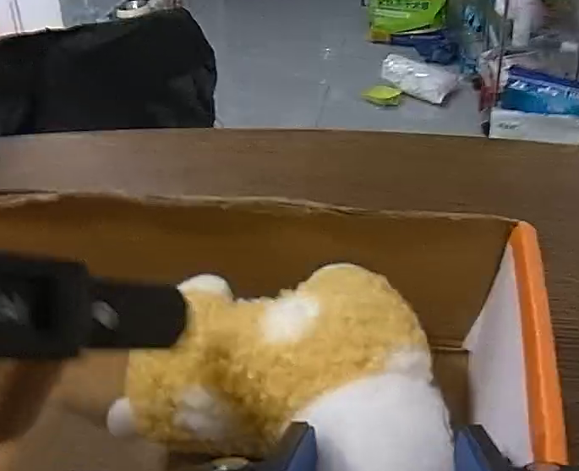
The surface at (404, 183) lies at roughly 35.3 centimetres from the camera.
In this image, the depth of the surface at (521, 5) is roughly 164.0 centimetres.
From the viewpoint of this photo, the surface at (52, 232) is 25.9 centimetres away.
